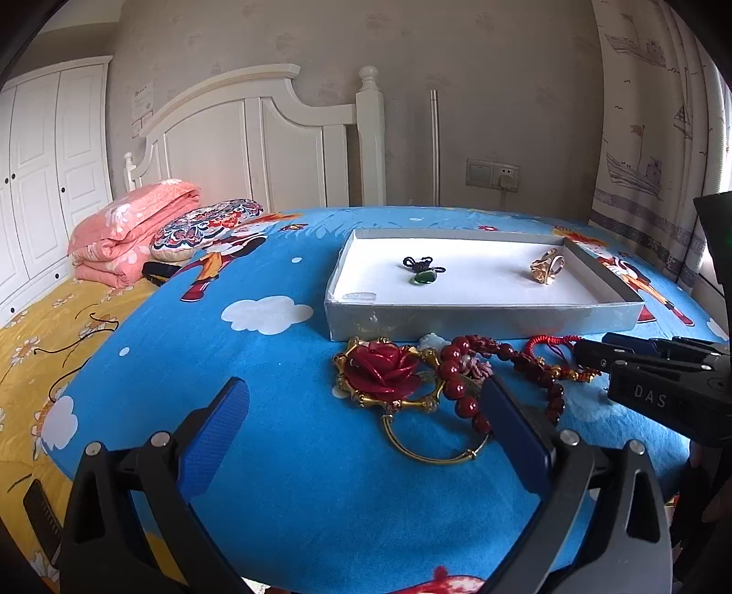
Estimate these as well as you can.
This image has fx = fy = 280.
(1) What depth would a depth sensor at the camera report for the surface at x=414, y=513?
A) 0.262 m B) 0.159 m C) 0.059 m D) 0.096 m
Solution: D) 0.096 m
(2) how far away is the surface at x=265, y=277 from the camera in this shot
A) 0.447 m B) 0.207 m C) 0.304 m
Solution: C) 0.304 m
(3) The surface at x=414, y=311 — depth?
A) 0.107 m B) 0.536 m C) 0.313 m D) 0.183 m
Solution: D) 0.183 m
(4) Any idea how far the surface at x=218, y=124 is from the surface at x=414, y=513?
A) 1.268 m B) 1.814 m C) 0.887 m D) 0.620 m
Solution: A) 1.268 m
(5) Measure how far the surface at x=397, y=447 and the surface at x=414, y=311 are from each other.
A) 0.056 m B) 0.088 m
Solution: B) 0.088 m
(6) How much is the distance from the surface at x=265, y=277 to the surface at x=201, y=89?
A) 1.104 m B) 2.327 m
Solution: A) 1.104 m
